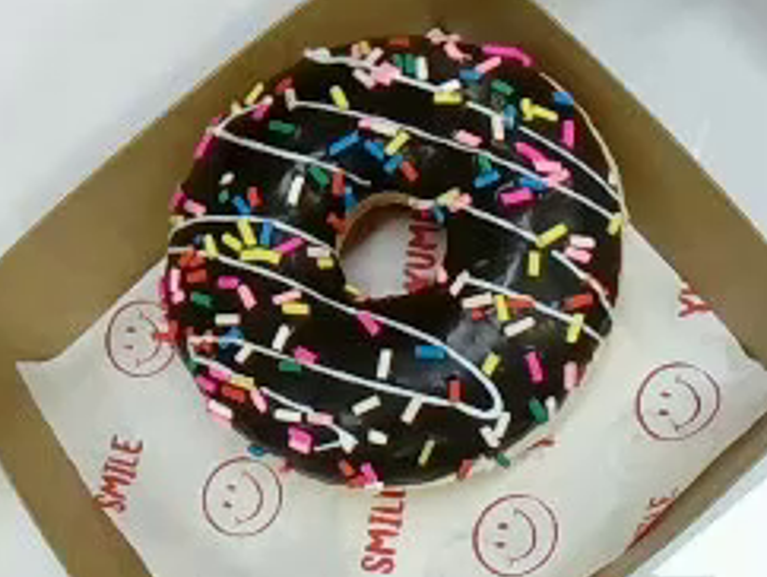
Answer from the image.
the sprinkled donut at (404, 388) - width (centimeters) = 8.8
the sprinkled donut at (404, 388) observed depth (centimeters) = 20.9
